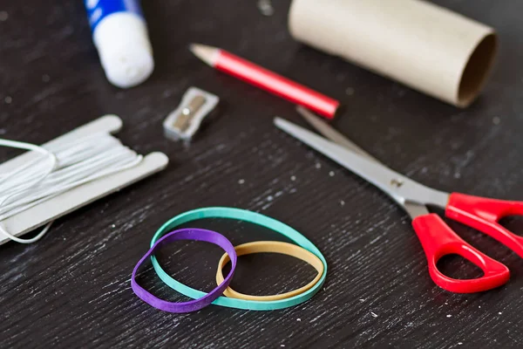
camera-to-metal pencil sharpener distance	0.41 m
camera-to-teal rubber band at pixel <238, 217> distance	0.38 m
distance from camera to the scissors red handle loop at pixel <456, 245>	0.36 m
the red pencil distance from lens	0.42 m
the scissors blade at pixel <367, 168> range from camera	0.39 m
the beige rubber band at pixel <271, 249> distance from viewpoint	0.37 m
